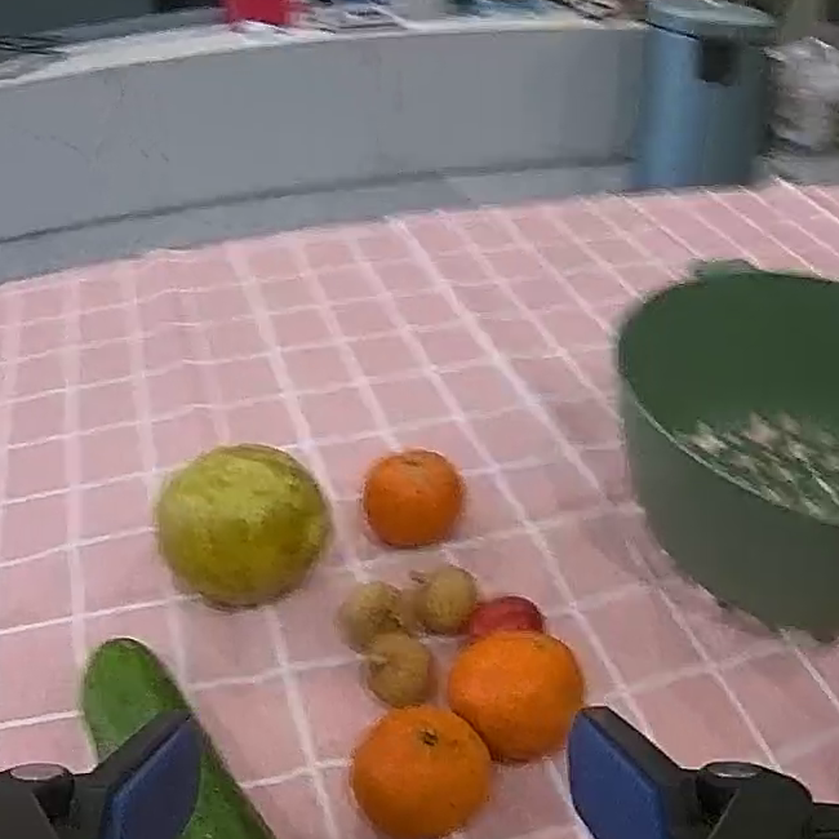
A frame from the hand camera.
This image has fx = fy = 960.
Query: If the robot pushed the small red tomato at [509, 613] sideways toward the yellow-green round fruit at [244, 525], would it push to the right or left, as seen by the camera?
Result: Left.
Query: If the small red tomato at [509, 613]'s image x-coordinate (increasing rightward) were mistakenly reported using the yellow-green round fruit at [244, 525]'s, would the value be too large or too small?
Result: Too small.
